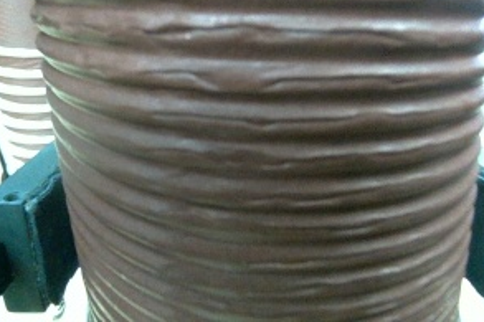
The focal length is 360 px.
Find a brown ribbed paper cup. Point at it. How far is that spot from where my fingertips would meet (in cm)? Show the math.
Where the fingertips would meet: at (255, 144), depth: about 11.2 cm
Brown ribbed paper cup: at (265, 65), depth: about 4.5 cm
Ahead = object depth - fingertip depth = 4.5 - 11.2 = -6.7 cm
Right of the fingertips: about -0.4 cm
Down from the fingertips: about -1.4 cm
Total distance = sqrt(ahead^2 + right^2 + down^2) = sqrt((-6.7)^2 + (-0.4)^2 + (-1.4)^2) = 6.9 cm
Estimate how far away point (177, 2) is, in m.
0.044
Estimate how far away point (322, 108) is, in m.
0.046
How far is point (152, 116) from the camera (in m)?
0.048
